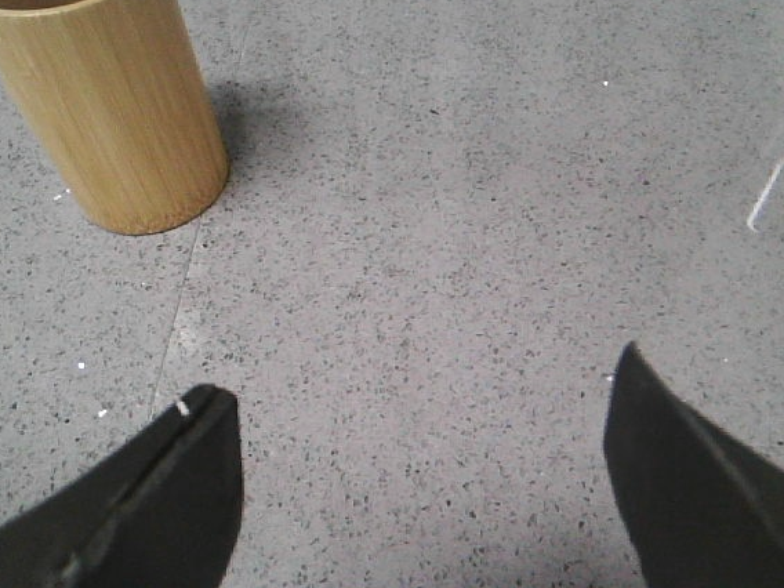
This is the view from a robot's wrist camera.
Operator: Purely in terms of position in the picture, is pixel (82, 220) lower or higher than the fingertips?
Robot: higher
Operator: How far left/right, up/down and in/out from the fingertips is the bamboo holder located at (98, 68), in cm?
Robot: 12.6 cm left; 4.0 cm up; 17.9 cm forward
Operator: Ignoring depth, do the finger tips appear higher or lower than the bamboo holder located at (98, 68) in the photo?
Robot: lower
